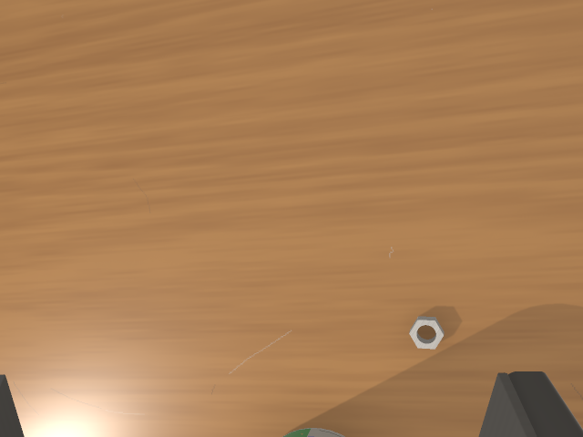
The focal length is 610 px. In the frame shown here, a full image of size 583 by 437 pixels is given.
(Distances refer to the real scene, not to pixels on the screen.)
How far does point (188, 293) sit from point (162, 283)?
0.018 m

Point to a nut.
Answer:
[423, 341]

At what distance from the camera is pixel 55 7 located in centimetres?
38.8

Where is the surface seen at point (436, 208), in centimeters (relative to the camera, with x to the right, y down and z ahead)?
(8.0, -0.5, 34.2)

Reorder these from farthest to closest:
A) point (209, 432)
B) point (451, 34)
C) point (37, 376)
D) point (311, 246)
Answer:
point (37, 376) > point (209, 432) > point (311, 246) > point (451, 34)

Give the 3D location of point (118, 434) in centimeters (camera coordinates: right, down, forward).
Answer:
(-11.5, 14.5, 40.4)

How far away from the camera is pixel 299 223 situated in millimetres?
361

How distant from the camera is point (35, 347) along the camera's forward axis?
415 millimetres

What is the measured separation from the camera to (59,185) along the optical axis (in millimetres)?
399

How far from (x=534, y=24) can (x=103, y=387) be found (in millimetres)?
340

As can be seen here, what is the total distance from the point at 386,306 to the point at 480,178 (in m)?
0.088

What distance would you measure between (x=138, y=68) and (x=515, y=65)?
219mm

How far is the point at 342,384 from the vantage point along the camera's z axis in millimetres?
364

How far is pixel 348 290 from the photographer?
0.358 m

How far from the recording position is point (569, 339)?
0.331 m

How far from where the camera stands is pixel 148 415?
0.397 m

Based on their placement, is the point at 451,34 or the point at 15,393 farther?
the point at 15,393

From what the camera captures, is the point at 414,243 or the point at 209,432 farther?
the point at 209,432
